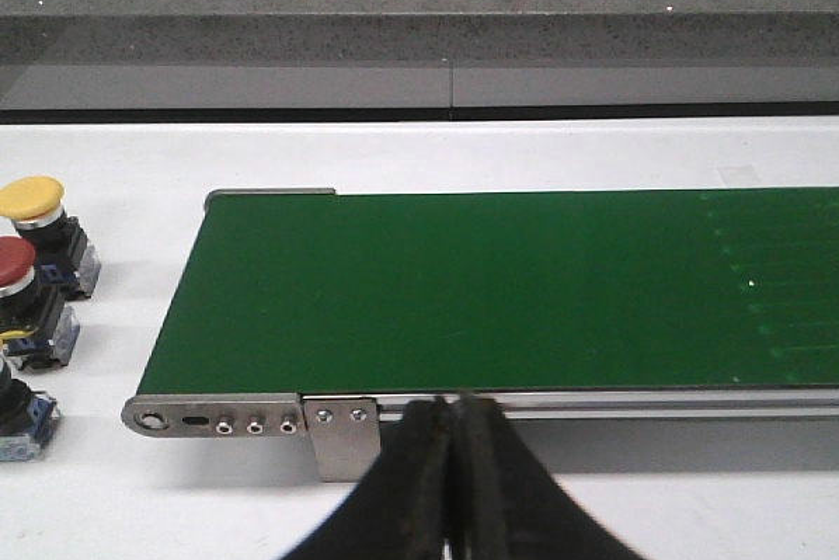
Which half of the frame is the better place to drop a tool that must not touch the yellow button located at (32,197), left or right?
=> Right.
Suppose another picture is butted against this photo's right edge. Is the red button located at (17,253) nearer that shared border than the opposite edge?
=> No.
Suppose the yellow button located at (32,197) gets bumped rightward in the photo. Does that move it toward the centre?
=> Yes.
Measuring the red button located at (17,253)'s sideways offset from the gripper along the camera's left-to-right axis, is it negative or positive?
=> Negative.
